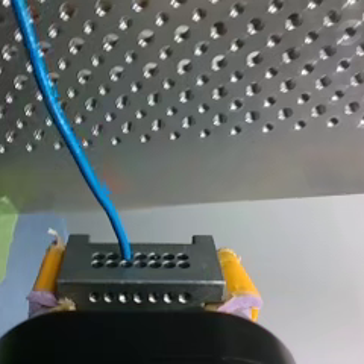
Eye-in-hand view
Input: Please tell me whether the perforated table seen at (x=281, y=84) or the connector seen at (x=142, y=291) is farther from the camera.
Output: perforated table
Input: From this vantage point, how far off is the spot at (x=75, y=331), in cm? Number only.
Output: 7.9
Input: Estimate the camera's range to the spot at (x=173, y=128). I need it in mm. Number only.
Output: 302
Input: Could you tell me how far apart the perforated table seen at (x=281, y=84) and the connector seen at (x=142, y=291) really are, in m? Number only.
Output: 0.205
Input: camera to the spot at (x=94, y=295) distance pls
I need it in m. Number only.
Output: 0.111
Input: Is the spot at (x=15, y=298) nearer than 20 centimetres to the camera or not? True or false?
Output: false
